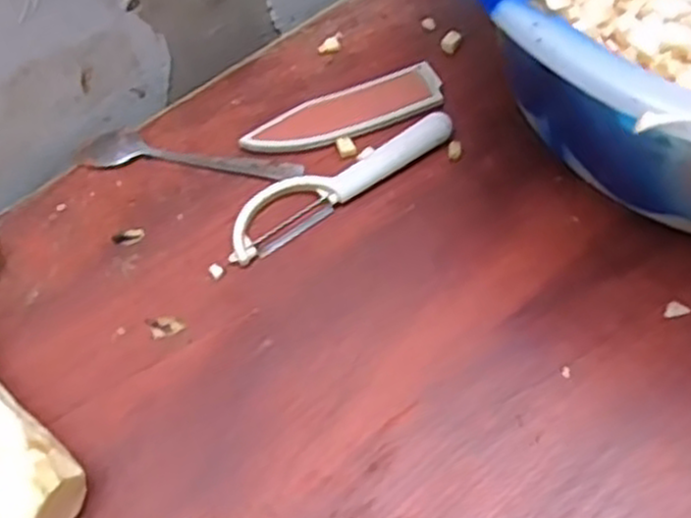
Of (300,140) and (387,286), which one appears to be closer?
(387,286)

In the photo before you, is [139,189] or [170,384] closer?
[170,384]

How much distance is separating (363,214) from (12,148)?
0.210 metres

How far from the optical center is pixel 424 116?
44.2 cm

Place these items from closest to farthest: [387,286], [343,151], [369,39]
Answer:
[387,286], [343,151], [369,39]

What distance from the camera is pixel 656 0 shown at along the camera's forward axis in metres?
0.380

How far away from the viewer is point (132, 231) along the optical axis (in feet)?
1.382

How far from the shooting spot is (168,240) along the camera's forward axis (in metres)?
0.417

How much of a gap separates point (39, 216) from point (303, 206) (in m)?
0.150

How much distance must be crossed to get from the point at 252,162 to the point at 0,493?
218 millimetres

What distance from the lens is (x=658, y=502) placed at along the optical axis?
1.101 feet

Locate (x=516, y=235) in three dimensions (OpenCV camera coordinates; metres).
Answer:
(0.090, -0.012, 0.407)

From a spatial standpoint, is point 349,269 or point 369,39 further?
point 369,39

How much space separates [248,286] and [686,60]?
23.3 centimetres

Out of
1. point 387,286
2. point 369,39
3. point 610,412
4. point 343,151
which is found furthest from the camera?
point 369,39

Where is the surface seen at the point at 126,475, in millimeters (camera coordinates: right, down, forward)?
(-100, 99, 349)

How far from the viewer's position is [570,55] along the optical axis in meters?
0.296

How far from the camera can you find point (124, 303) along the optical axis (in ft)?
1.308

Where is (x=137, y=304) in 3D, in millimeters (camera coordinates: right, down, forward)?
(-107, 24, 397)

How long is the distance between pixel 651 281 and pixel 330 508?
0.636ft

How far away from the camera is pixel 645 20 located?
1.202 ft

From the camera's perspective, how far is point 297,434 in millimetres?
358

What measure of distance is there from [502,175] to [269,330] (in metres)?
0.156
